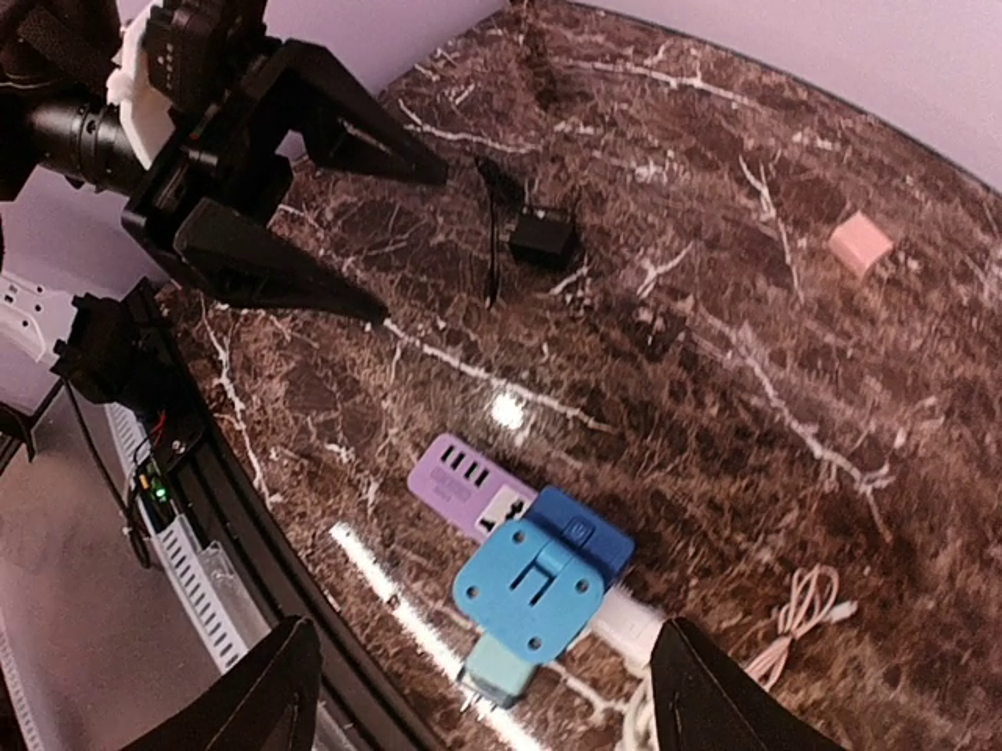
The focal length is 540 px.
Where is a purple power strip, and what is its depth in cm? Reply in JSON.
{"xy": [454, 477], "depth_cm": 36.1}
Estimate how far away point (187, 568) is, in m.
0.417
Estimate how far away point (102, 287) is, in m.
0.589
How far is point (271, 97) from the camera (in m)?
0.172
